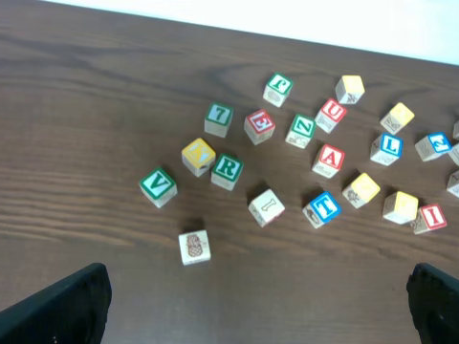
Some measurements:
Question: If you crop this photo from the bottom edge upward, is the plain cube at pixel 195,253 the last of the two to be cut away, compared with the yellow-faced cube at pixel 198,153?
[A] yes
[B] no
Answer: [B]

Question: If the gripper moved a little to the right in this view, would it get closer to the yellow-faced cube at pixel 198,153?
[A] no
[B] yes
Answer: [A]

